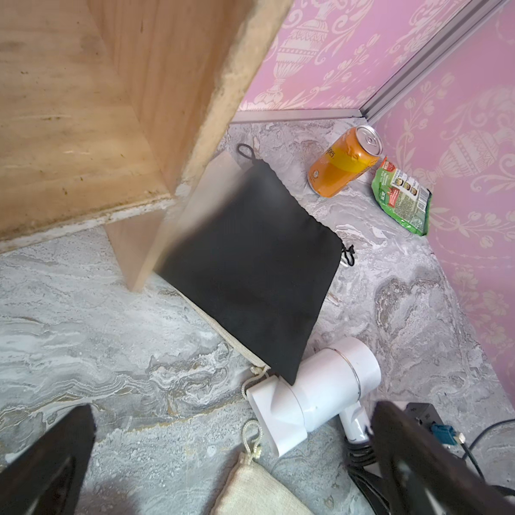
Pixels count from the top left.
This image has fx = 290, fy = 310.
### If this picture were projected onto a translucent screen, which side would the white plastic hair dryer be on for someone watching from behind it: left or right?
Left.

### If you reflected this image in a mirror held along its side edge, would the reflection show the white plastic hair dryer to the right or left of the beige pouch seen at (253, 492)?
Left.

